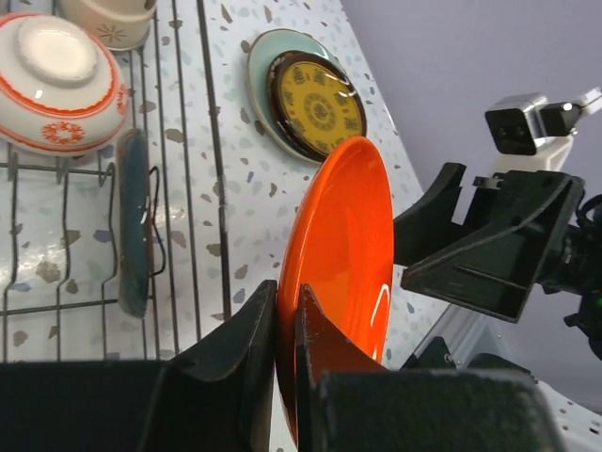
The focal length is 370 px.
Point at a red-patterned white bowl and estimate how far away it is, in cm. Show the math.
Pixel: (63, 89)
Opposite edges: (64, 20), (64, 155)
Span in the image = 155 - 20 = 135 px
Real span ≈ 9.7 cm
Depth = focal length * real span / span in the image = 370 * 9.7 / 135 = 26.6 cm
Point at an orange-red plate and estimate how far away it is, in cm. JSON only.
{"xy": [340, 253], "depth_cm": 20.6}
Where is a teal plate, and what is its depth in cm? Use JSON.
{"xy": [277, 41], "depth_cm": 48.1}
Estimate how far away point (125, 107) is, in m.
0.308
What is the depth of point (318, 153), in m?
0.464
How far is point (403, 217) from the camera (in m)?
0.304
